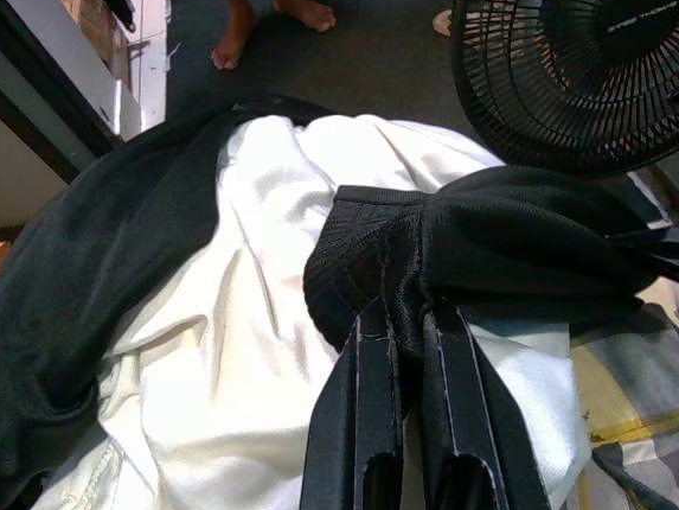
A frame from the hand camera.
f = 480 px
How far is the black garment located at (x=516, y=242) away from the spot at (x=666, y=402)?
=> ~124 millimetres
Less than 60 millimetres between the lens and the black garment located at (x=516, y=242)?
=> no
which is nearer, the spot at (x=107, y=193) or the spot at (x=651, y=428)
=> The spot at (x=651, y=428), by the look of it.
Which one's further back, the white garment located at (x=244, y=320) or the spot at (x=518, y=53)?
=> The spot at (x=518, y=53) is the more distant one.
